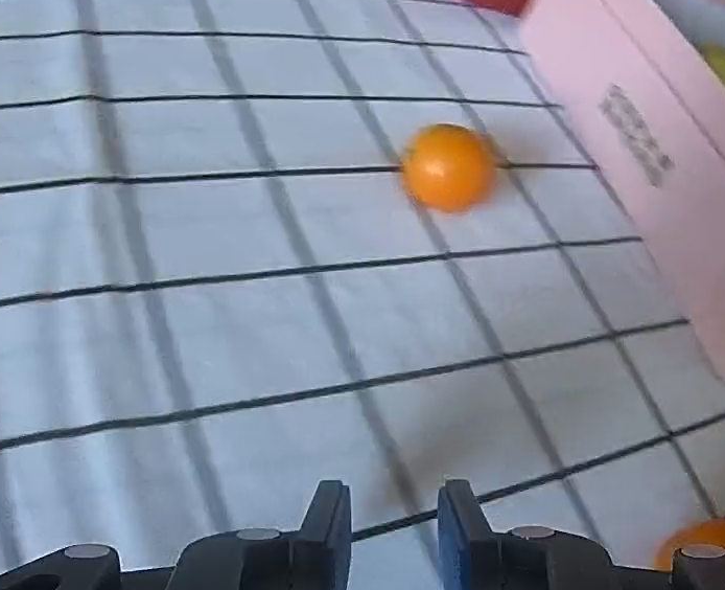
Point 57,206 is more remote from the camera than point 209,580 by 0.113 m.
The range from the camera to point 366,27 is 0.319 m.
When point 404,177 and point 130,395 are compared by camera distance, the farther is point 404,177.
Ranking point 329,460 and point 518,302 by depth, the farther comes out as point 518,302.
